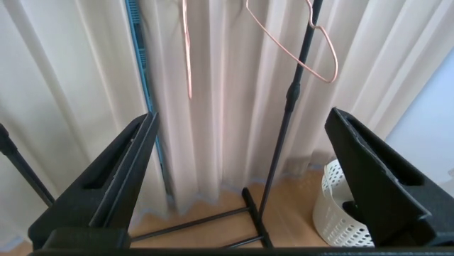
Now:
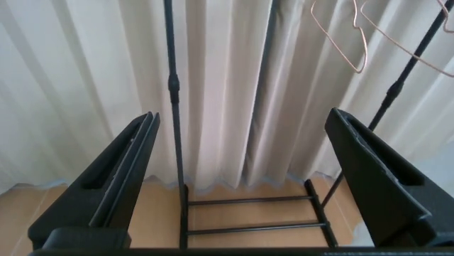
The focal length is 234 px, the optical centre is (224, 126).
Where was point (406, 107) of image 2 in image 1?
[323, 102]
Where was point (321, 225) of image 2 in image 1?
[260, 238]
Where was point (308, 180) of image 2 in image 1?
[246, 189]
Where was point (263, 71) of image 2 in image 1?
[150, 87]
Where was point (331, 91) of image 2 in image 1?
[241, 97]
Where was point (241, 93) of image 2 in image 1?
[132, 115]
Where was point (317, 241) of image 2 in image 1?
out of view
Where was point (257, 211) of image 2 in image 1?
[191, 237]
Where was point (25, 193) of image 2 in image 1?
out of view
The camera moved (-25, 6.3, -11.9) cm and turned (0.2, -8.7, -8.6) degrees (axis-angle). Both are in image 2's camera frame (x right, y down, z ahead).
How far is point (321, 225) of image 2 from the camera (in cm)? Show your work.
Same point in image 1: (260, 238)
Lens distortion: small
With the camera's turn undone = (260, 238) rotated by (-0.2, 8.7, 8.6) degrees = (279, 249)
Parallax in x = 279 - 321 = -42 px
Pixels from centre = 279 - 224 = 55 px
Depth = (focal length * move right - pixels from centre * move ahead) / parallax = (234 * (-25) - 55 * (-11.9)) / (-42) = (-5850 - (-654.5)) / (-42) = -5195.5 / (-42) = 123.7 cm
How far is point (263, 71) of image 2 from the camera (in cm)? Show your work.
Same point in image 1: (150, 87)
Lens distortion: small
With the camera's turn undone = (150, 87) rotated by (-0.2, 8.7, 8.6) degrees = (194, 81)
Parallax in x = 194 - 263 = -69 px
Pixels from centre = 194 - 224 = -30 px
Depth = (focal length * move right - pixels from centre * move ahead) / parallax = (234 * (-25) - (-30) * (-11.9)) / (-69) = (-5850 - 357) / (-69) = -6207 / (-69) = 90.0 cm
